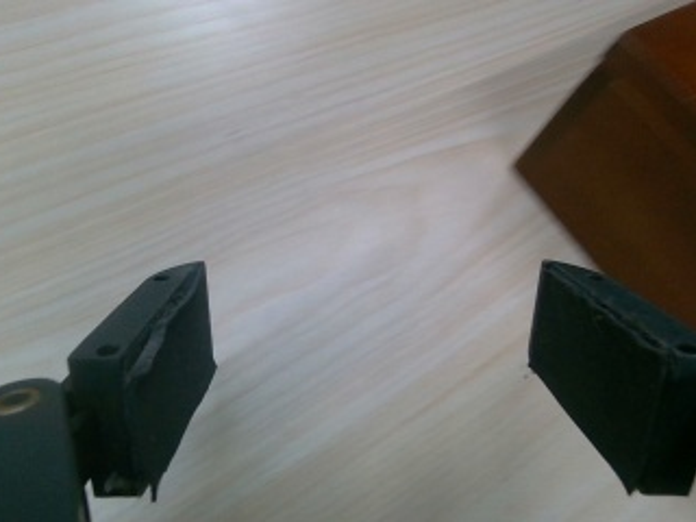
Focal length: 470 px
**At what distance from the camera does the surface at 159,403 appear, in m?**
0.07 m

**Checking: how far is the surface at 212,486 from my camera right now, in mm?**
120 mm

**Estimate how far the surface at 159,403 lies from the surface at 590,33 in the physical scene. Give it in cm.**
25 cm

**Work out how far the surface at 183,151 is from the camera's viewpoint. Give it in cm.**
16 cm

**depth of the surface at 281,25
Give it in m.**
0.19 m

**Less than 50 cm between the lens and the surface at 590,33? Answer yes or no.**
yes

